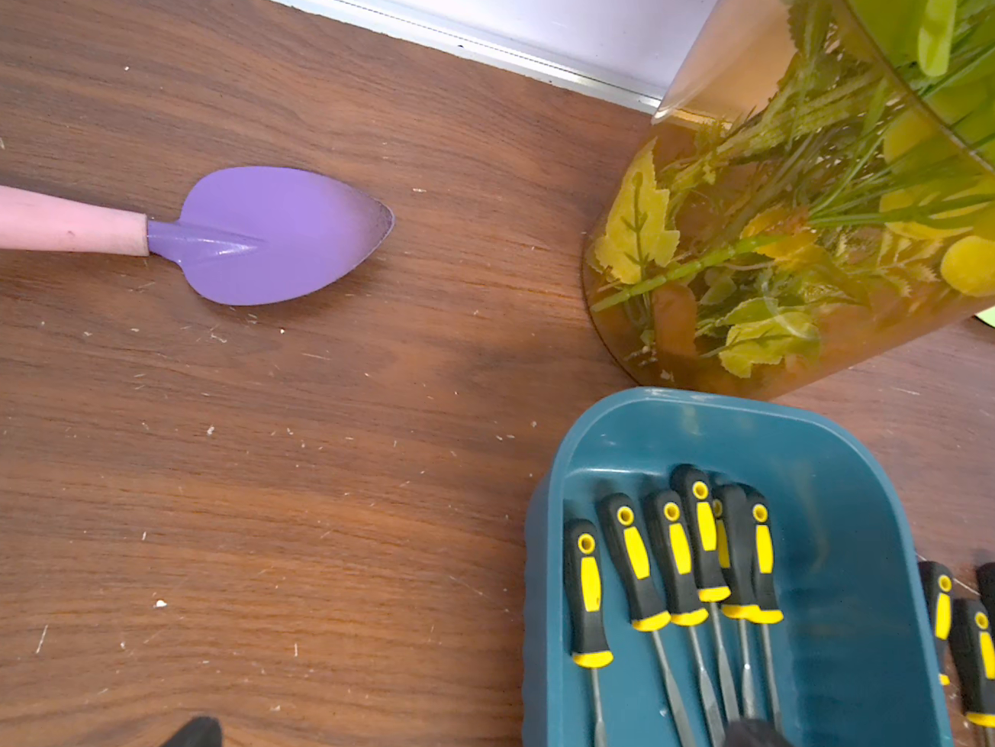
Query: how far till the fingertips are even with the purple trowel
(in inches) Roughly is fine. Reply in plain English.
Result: Only counting the approach direction, the purple trowel is forward of the fingertip plane by 8in.
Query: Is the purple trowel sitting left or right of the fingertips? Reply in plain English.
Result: To reach the purple trowel, the hand has to go left.
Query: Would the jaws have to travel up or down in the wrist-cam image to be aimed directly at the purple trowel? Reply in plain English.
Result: To point straight at the purple trowel, the robot's hand shifts in its camera picture up.
